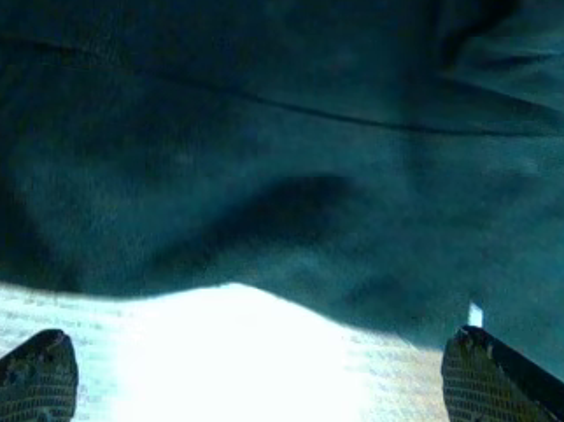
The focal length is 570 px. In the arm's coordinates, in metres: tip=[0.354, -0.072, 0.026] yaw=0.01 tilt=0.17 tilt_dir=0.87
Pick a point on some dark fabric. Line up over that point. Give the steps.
Dark fabric: at (387, 79)
Where the gripper would land: (239, 254)
Gap right in the picture ≈ 0.030 m
Gap up in the picture ≈ 0.040 m
Picture right, in the arm's axes = (cos(yaw), sin(yaw)) = (cos(0.01), sin(0.01)) = (1.000, 0.010)
Picture up, in the arm's axes = (-sin(yaw), cos(yaw)) = (-0.010, 1.000)
Move = gap right · picture right + gap up · picture up = 0.030 · (1.000, 0.010) + 0.040 · (-0.010, 1.000) = (0.030, 0.040) m
New position = tip + move = (0.354, -0.072) + (0.030, 0.040) = (0.384, -0.032) m
Distance to move = √(0.030² + 0.040²) = 0.050 m
Lined up already (within 0.02 m)? 0.050 ≥ 0.02, so no
